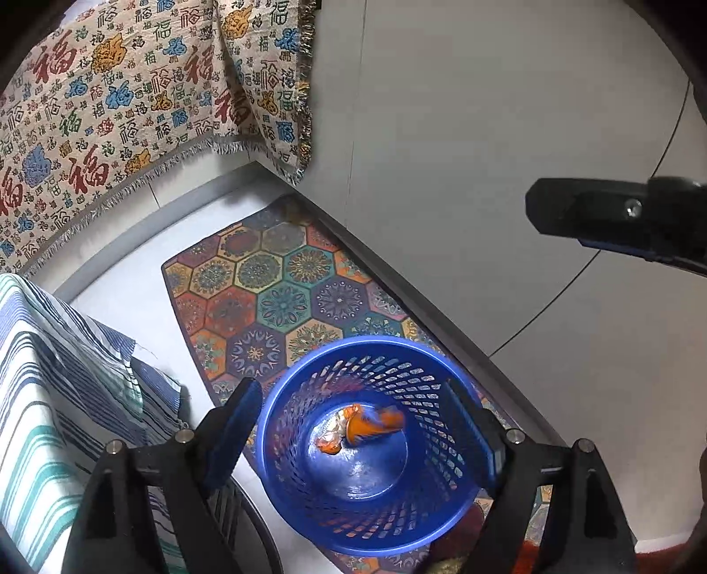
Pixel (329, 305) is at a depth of 0.621 metres.
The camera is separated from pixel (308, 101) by 0.422 metres.
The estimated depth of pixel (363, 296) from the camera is 0.638 metres.
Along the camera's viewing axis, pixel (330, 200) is 0.592 metres out.
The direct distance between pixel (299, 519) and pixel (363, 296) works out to 0.499 metres.
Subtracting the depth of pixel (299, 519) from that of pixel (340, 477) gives 0.200 metres.
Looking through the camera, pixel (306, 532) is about 0.187 metres away.
